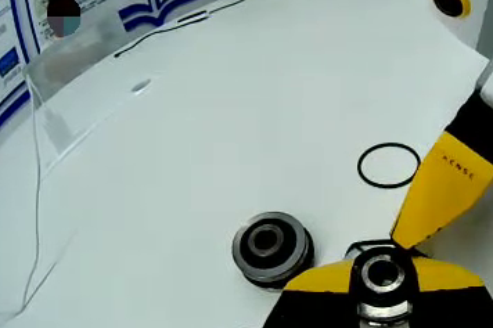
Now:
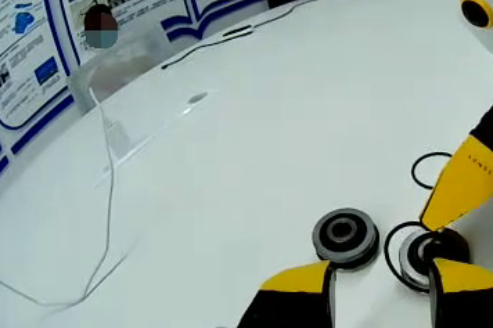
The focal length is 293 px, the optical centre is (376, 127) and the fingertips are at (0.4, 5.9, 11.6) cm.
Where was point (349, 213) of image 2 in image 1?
[275, 218]
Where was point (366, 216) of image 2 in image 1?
[295, 221]
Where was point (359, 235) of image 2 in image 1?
[287, 247]
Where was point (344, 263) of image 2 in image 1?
[271, 282]
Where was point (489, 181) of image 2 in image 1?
[471, 187]
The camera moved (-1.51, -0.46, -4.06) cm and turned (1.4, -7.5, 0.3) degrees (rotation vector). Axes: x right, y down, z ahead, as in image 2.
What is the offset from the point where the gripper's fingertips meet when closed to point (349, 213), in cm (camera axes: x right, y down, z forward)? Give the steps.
In image 1: (275, 218)
Lens distortion: too large to triangulate
Estimated depth ~ 19.2 cm
Right of the camera ~ -1.9 cm
Down from the camera ~ 5.8 cm
From the fingertips = (right, down, depth) - fingertips = (-1.9, 5.8, 19.2) - (0.4, 5.9, 11.6) = (-2.3, -0.1, 7.6) cm
If I closed now, would that point be between the fingertips? no
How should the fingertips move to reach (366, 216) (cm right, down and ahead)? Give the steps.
In image 1: (295, 221)
Lens distortion: too large to triangulate
Estimated depth ~ 18.9 cm
Right of the camera ~ -0.7 cm
Down from the camera ~ 5.9 cm
From the fingertips = (right, down, depth) - fingertips = (-0.7, 5.9, 18.9) - (0.4, 5.9, 11.6) = (-1.1, 0.0, 7.3) cm
If I closed now, would that point be between the fingertips? no
